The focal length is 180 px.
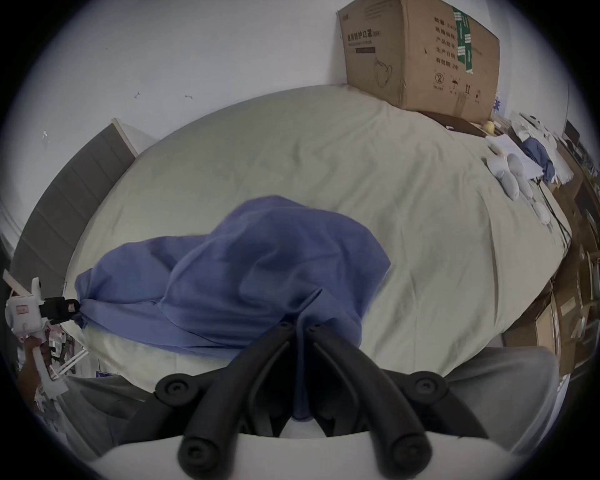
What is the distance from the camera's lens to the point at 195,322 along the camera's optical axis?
13.5 cm

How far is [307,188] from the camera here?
9.07 inches

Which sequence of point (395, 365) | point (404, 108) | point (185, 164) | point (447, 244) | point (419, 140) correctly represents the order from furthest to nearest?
1. point (404, 108)
2. point (185, 164)
3. point (419, 140)
4. point (447, 244)
5. point (395, 365)

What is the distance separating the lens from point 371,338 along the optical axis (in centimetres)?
12.2

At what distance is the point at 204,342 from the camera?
0.128 meters

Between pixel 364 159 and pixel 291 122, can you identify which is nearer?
pixel 364 159

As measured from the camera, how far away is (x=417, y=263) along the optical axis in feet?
0.490

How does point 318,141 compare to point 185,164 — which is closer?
point 318,141

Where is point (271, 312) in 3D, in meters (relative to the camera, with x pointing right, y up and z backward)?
(-0.022, -0.056, -0.130)

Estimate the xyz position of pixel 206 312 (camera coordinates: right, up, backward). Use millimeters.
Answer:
(-84, -65, -137)

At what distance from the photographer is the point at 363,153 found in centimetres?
26.2

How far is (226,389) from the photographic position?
0.141 feet

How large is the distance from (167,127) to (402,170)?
1.338 meters

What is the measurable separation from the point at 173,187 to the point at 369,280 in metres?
0.405

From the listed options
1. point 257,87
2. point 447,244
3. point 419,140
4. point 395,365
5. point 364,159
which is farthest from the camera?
point 257,87

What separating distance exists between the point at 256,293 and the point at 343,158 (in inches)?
9.30

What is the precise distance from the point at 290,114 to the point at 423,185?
0.419 meters

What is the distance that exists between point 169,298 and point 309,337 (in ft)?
0.499

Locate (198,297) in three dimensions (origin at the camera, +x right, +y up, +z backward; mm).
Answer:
(-93, -53, -142)

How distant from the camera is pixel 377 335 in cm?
12.3

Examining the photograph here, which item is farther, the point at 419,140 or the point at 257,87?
the point at 257,87

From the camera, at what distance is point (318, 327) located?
3.40 inches

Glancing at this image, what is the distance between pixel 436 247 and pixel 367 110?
1.497 feet
